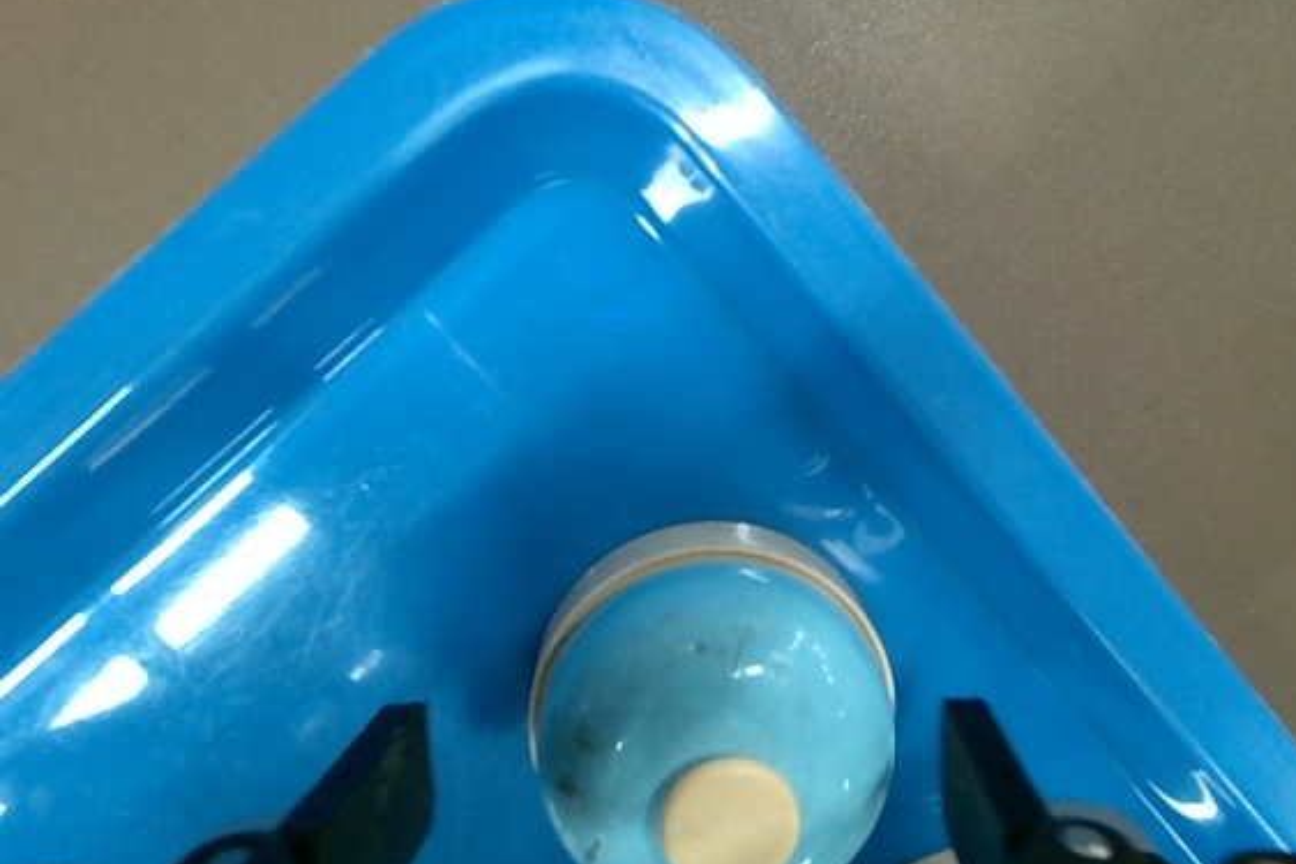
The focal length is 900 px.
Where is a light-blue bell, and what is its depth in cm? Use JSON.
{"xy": [718, 729], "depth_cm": 12.7}
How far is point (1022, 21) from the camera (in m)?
0.158
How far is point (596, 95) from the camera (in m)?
0.124
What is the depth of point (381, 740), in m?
0.135
